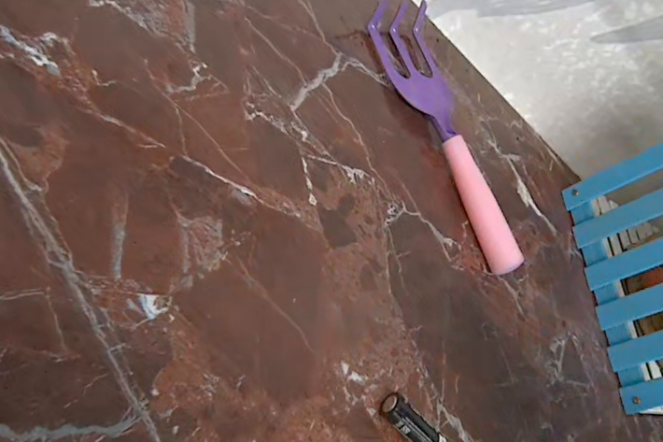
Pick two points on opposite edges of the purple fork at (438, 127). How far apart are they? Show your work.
True span ~ 20.9 cm
Endpoints: (395, 15), (495, 273)
Apparent span = sqrt((495 - 395)**2 + (273 - 15)**2) = 277 px
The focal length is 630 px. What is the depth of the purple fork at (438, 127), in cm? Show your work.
Depth = focal length * true span / apparent span = 630 * 20.9 / 277 = 47.5 cm
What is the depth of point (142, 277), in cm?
25.7
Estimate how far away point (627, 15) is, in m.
0.596
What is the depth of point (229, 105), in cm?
33.4
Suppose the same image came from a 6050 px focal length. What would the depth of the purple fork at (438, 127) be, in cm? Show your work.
Depth = focal length * true span / apparent span = 6050 * 20.9 / 277 = 456.5 cm
